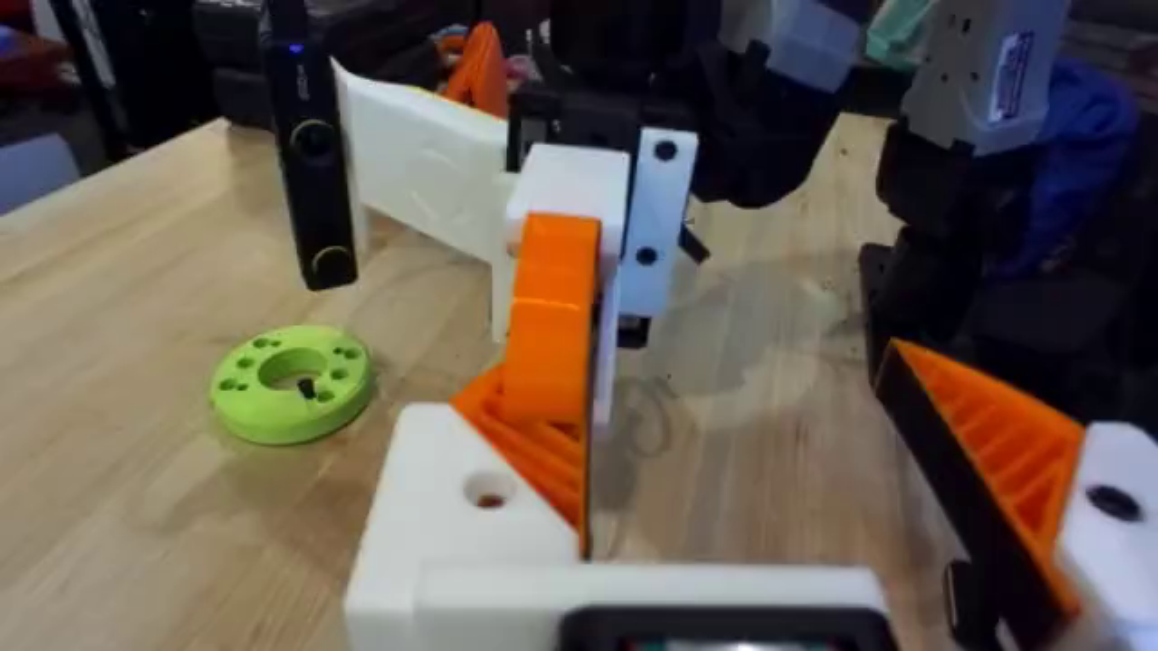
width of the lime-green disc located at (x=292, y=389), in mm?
88 mm or so.
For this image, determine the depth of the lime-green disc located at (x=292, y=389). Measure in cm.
Roughly 40.1 cm.
